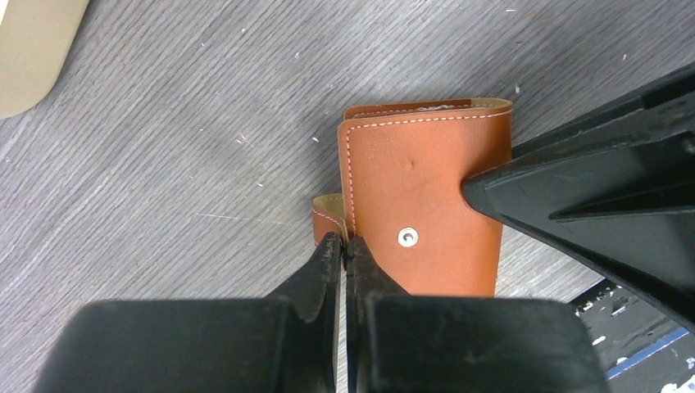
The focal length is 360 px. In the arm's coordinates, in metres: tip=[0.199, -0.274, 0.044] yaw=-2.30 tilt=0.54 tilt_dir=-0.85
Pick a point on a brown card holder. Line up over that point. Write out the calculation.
Brown card holder: at (413, 146)
Going straight down, the gripper lands at: (337, 215)
Error right in the image ≈ 0.028 m
Error up in the image ≈ 0.040 m
Image right, in the arm's axes = (cos(yaw), sin(yaw)) = (cos(-2.30), sin(-2.30)) = (-0.666, -0.746)
Image up, in the arm's axes = (-sin(yaw), cos(yaw)) = (0.746, -0.666)
Move = error right × image right + error up × image up = 0.028 × (-0.666, -0.746) + 0.040 × (0.746, -0.666) = (0.011, -0.048) m
New position = tip + move = (0.199, -0.274) + (0.011, -0.048) = (0.210, -0.322) m
Length of the move = √(0.011² + (-0.048)²) = 0.049 m
Already lined up (within 0.02 m)? 0.049 ≥ 0.02, so no
